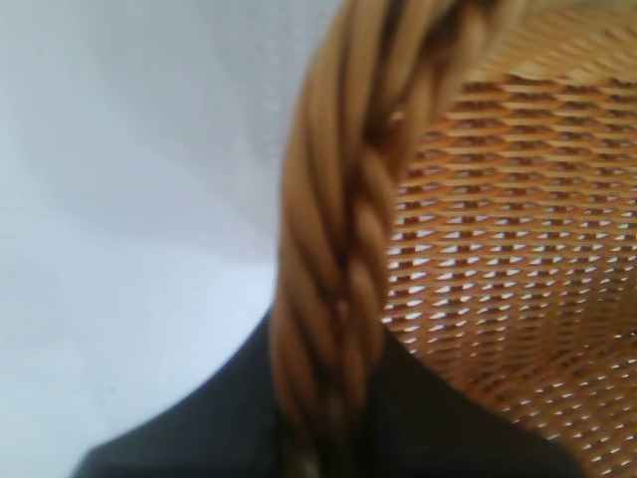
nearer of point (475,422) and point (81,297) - Point (475,422)
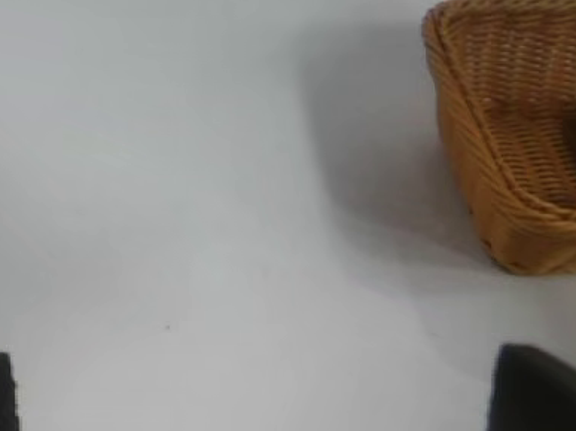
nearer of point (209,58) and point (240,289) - Point (240,289)
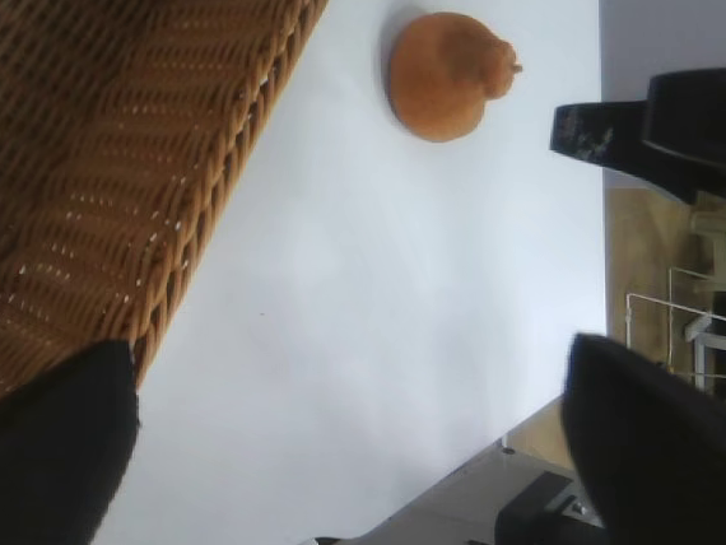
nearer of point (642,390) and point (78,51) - Point (642,390)
